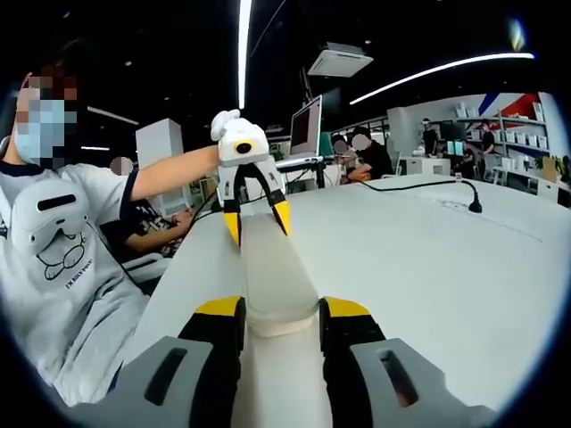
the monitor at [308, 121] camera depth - 71.9 centimetres
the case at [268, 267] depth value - 15.8 centimetres
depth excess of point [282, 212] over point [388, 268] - 9.9 centimetres
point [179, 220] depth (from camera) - 95.5 centimetres
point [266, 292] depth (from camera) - 12.8 centimetres
